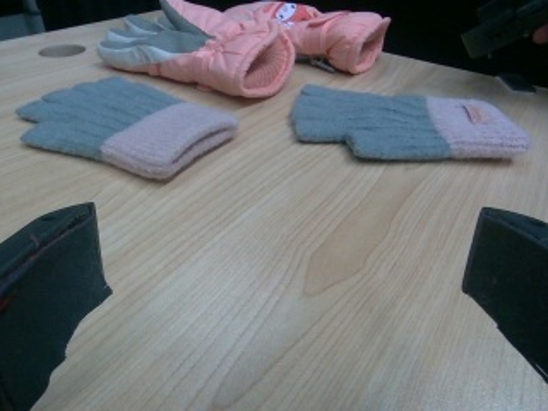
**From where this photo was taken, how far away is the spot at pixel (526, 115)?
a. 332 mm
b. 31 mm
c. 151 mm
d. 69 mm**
a

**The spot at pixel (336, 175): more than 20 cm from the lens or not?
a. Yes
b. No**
a

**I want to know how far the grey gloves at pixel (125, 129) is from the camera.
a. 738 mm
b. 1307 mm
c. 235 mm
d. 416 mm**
c

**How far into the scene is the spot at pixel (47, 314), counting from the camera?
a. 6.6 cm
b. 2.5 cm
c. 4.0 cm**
a

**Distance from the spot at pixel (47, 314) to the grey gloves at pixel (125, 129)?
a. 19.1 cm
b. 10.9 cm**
a

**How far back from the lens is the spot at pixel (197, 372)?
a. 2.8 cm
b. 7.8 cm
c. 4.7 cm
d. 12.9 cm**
d

